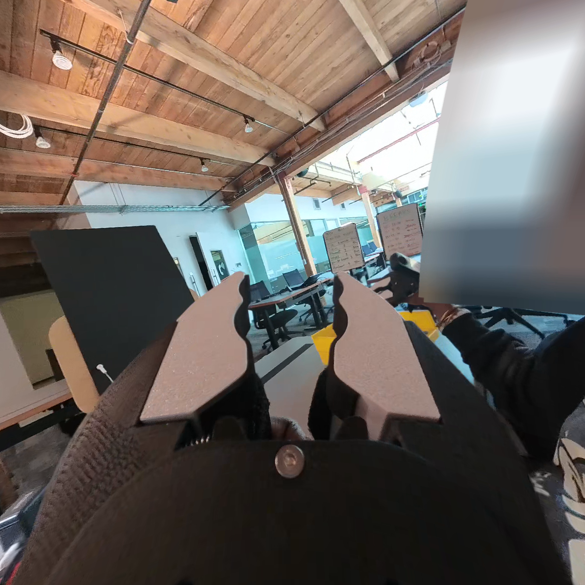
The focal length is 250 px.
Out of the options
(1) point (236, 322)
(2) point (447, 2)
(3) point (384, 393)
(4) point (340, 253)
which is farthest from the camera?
(2) point (447, 2)

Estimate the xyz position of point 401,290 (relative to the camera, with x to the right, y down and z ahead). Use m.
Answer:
(0.265, -0.006, 0.597)

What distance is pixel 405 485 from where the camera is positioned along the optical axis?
0.046 meters

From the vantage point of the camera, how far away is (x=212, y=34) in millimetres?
2424

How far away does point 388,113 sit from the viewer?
3.825 metres

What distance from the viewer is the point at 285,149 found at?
4.935m

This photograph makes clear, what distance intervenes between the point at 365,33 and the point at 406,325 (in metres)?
3.797

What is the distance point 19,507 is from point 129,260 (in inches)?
20.91

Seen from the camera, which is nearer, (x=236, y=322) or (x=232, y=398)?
(x=232, y=398)

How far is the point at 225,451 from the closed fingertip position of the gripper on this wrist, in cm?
10.3

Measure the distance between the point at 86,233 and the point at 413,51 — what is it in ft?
15.629

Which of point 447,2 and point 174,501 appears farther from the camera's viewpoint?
point 447,2

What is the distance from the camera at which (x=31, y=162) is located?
3.171m

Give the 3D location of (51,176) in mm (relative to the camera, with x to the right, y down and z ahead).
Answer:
(-3275, -1582, 3341)

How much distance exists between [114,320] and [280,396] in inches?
18.19

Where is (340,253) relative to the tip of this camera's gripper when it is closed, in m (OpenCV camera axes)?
(0.356, -0.282, 1.686)

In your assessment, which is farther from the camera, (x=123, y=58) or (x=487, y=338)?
(x=123, y=58)

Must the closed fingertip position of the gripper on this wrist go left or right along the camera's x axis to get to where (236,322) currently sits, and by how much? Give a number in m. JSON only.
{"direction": "left", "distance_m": 0.020}

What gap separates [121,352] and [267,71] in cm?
381.2

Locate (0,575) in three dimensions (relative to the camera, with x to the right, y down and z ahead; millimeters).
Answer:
(-453, 438, 380)

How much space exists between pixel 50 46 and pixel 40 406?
9.652 ft

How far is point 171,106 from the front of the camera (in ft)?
10.314

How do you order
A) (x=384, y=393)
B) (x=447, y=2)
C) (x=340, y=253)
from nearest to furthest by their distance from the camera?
(x=384, y=393) → (x=340, y=253) → (x=447, y=2)

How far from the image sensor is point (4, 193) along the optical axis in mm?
3782

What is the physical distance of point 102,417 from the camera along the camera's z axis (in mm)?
61

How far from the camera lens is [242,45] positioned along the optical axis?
2.623 m

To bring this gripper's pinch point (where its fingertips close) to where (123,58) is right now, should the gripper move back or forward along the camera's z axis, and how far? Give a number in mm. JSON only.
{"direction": "forward", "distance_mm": 1790}
